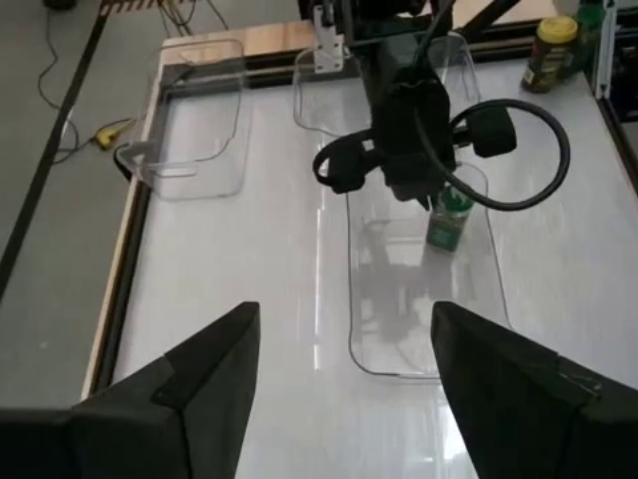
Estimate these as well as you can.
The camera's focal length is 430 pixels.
The distance between the lens and the surface at <100, 208> is 1.811 metres.
From where the picture was taken, the surface at <28, 117> is about 2.171 metres away.
Relative to the camera, the surface at <489, 145> sits at a depth of 0.408 metres.
A straight line from the surface at <489, 145> to the surface at <28, 117> would be 2.482 metres long.
The depth at the surface at <270, 32> is 0.859 metres.
